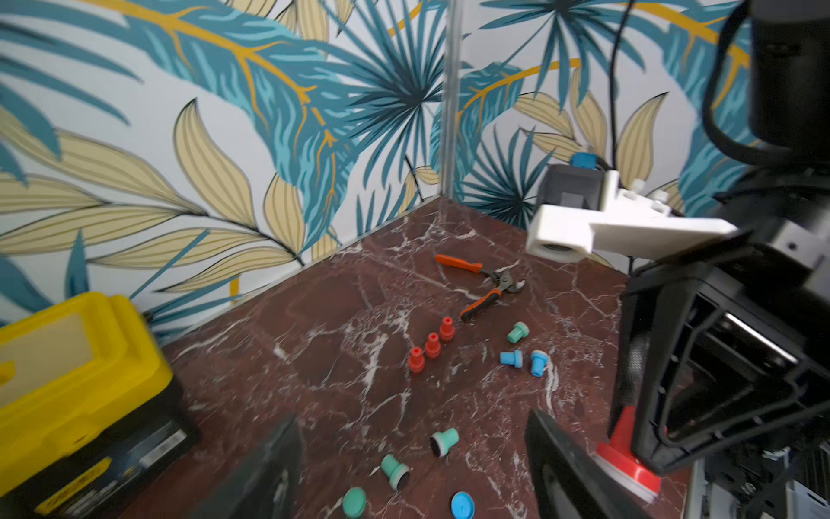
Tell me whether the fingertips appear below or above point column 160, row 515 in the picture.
above
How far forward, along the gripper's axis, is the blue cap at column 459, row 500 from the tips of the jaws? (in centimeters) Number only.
12.6
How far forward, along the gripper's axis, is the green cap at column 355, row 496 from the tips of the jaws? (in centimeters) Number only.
12.8
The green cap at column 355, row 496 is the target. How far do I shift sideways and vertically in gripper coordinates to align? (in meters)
left: 0.071 and down: 0.309
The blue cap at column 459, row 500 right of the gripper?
yes
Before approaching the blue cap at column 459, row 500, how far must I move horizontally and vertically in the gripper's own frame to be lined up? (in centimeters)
right: 5.4 and down: 31.3
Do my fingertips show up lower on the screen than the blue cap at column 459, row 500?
no
